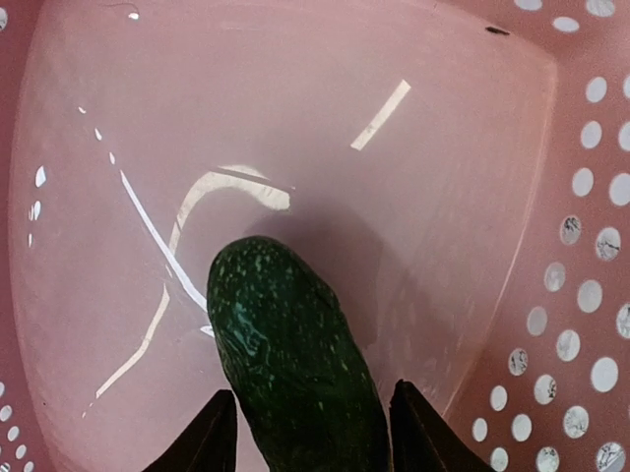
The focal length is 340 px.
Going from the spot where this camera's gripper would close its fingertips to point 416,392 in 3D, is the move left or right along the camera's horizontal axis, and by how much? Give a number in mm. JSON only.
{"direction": "right", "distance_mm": 30}

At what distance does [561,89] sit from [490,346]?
0.096 metres

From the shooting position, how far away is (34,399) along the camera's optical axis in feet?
0.395

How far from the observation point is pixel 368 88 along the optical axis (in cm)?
9.2

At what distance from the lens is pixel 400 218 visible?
0.327 ft

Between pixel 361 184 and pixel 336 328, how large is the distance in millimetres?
42

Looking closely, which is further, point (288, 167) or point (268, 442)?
point (288, 167)

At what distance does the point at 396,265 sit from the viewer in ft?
0.338

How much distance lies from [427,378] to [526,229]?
6.4cm

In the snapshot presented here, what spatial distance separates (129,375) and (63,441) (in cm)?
8.4

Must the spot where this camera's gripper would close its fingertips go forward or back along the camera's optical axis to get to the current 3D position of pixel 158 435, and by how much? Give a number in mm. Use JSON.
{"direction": "forward", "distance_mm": 27}

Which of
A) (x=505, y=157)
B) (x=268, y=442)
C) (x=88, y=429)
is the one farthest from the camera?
(x=88, y=429)

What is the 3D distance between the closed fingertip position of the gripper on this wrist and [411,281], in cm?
5.0

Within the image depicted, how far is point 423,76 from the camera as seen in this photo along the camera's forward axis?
0.090 meters

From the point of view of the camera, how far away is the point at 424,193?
0.322 feet

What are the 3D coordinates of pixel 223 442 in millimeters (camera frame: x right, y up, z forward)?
(-22, -57, 78)

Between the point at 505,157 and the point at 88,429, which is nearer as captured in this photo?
the point at 505,157

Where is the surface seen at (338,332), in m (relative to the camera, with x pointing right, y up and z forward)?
(0.008, -0.024, 0.080)

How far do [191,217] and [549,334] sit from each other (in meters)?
0.117

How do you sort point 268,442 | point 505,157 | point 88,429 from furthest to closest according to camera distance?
point 88,429 → point 505,157 → point 268,442

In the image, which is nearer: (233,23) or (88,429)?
(233,23)

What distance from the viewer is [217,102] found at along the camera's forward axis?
0.093 metres

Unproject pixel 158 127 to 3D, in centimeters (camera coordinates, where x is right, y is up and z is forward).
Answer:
(-4.5, 3.2, 9.4)

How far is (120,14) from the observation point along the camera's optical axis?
85 mm

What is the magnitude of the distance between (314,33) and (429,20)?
0.037m

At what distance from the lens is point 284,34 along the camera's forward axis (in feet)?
0.289

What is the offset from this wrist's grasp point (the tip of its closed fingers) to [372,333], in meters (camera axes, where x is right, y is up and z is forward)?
(0.021, 0.018, 0.014)
